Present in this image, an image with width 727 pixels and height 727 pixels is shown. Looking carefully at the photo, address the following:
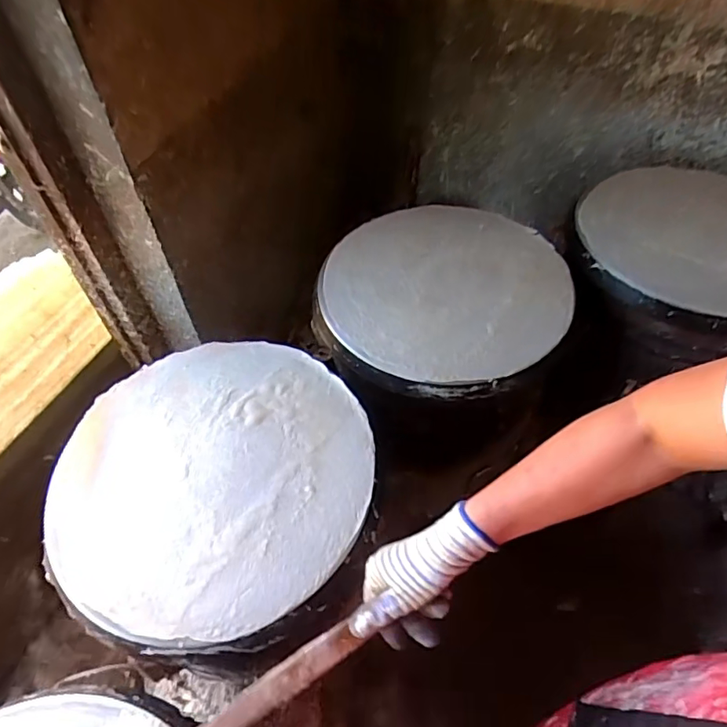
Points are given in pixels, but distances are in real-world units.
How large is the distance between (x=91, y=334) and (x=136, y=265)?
1.002 feet

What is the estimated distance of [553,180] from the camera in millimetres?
1202

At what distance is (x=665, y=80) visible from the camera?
1018 millimetres

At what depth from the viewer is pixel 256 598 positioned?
538 millimetres

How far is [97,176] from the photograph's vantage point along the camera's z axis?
2.563ft

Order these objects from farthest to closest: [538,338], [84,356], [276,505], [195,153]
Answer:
[84,356] > [195,153] > [538,338] > [276,505]

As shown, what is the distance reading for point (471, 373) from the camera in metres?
0.690

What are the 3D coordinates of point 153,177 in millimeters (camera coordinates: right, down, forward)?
(-313, -278, 788)

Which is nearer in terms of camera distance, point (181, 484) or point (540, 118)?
point (181, 484)

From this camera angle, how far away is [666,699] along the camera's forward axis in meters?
0.463

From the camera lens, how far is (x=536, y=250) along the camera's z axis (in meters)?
0.823

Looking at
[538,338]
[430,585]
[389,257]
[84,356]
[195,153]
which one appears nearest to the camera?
[430,585]

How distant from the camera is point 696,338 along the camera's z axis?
779mm

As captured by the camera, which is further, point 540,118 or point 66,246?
point 540,118

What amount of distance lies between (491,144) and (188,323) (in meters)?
0.786

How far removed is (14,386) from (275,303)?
1.849 feet

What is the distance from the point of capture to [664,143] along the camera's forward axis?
1089mm

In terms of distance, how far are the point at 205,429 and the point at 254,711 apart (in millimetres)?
311

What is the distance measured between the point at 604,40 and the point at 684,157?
290 millimetres

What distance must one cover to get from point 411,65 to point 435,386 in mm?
740

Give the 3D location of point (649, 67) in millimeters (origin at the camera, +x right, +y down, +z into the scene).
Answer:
(547, -566, 1012)

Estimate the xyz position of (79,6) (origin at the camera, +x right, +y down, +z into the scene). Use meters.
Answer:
(-0.330, -0.415, 0.615)

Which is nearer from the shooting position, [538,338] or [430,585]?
[430,585]
